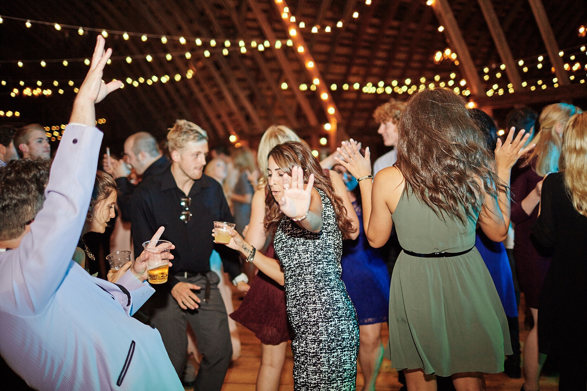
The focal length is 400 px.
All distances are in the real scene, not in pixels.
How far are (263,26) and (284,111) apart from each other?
2.83 meters

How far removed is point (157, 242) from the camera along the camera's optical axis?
2084 mm

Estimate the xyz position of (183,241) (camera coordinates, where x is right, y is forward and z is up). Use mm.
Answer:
(-620, 2270, -259)

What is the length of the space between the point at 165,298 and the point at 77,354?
1175 millimetres

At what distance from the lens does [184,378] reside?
2.84 metres

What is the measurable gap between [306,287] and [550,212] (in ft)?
3.98

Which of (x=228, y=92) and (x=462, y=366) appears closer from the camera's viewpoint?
(x=462, y=366)

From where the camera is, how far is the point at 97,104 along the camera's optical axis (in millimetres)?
1196

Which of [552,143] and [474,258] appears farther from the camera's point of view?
[552,143]

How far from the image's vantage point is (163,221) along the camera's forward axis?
2.28 metres

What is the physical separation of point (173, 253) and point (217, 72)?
6.83 m

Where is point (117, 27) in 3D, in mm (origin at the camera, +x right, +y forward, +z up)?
(-3640, 8320, 3492)

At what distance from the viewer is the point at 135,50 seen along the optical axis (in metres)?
8.80

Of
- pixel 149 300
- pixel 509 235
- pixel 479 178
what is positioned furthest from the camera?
pixel 509 235

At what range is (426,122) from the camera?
159 centimetres

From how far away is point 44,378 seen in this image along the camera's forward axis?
1.02 metres

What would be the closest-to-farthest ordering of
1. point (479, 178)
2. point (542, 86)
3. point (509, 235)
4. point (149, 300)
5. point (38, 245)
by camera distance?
point (38, 245)
point (479, 178)
point (149, 300)
point (509, 235)
point (542, 86)

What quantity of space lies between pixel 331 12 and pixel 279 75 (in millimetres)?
1855

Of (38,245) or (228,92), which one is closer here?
(38,245)

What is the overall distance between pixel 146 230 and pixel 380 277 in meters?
1.38

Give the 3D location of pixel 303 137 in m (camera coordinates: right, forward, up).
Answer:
(0.20, 8.25, 1.20)

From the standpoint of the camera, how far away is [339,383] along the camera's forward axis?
157cm

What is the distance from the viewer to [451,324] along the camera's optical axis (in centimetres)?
161
